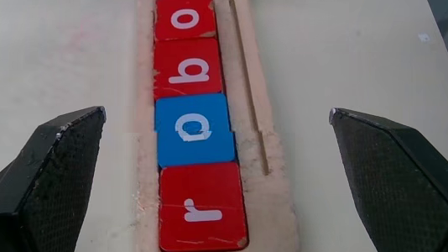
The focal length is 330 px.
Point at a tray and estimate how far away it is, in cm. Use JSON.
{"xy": [282, 227], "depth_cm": 12.2}
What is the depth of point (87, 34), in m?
0.184
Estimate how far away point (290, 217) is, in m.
0.124
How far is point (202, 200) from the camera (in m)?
0.125
